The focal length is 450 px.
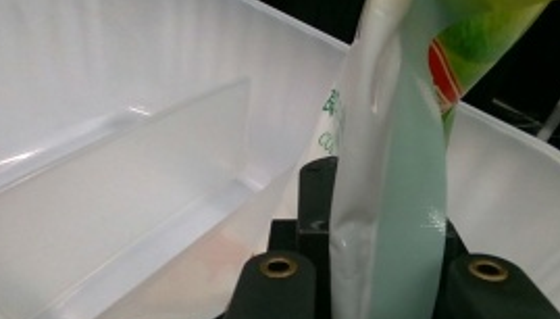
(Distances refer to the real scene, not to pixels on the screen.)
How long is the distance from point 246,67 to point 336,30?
115.1 cm

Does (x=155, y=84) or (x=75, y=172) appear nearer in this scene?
(x=75, y=172)

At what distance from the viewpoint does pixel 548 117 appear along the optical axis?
142.2cm

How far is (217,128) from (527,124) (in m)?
1.72

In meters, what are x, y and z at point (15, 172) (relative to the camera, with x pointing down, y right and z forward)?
(0.006, -0.126, 0.224)

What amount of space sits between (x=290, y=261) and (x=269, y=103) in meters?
0.16

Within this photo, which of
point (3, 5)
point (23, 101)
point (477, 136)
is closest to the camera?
point (477, 136)

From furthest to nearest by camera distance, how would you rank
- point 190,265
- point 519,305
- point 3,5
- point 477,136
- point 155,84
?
1. point 155,84
2. point 3,5
3. point 477,136
4. point 190,265
5. point 519,305

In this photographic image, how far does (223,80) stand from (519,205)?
0.15m

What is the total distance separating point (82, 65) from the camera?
0.777 feet

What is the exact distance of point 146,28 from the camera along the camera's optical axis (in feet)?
0.80

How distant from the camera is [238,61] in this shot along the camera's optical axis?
0.23 metres

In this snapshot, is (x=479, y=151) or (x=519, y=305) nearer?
(x=519, y=305)

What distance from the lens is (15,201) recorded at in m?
0.14

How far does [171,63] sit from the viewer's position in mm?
253

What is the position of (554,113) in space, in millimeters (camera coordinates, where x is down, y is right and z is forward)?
(-147, 881, 1385)

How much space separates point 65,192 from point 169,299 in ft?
0.19

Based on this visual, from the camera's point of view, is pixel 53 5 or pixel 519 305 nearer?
pixel 519 305

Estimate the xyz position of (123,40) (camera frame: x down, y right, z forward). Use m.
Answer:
(-0.062, -0.081, 0.244)

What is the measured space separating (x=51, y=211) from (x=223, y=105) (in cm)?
8.4

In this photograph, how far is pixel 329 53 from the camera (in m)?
0.19

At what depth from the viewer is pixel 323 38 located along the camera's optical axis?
196 millimetres

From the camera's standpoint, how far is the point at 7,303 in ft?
0.52
